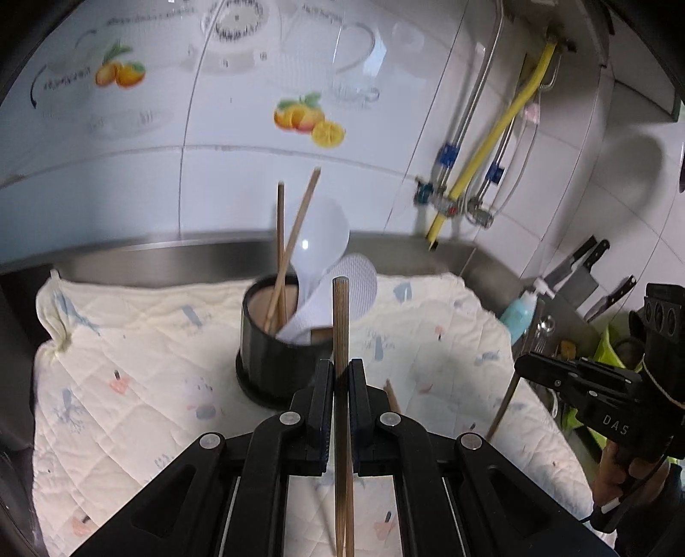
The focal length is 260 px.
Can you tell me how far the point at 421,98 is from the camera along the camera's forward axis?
0.301 meters

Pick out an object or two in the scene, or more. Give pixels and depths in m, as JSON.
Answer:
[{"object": "brown chopstick", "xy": [341, 325], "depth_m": 0.118}, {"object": "black utensil holder", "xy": [273, 342], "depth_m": 0.209}]

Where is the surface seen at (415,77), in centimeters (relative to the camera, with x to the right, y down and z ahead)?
(10.5, -31.9, 27.1)

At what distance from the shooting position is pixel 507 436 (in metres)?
0.304

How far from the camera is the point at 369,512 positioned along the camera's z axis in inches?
7.75

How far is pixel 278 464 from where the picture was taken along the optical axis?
2.38 inches

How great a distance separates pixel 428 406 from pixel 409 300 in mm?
220

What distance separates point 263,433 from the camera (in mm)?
72

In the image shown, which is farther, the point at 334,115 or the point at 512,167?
the point at 512,167

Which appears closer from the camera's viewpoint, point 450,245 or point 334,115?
point 334,115

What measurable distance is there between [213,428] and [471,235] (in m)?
0.667

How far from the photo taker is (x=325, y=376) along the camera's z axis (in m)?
0.107

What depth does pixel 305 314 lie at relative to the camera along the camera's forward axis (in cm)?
25.8

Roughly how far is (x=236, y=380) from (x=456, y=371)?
0.328m

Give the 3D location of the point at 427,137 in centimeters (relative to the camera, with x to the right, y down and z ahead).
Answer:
(13.8, -26.1, 35.7)

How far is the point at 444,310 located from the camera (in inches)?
19.96

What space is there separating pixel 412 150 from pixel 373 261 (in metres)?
0.202

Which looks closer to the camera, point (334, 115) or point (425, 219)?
point (334, 115)
